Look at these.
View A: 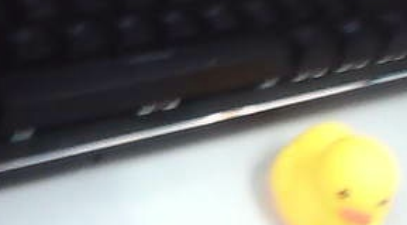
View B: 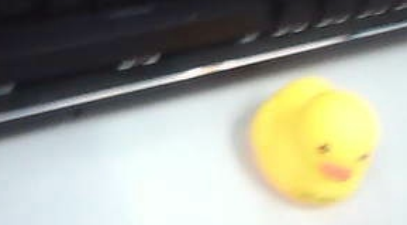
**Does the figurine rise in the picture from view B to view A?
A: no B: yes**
A: no

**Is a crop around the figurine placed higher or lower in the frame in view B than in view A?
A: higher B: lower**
A: higher

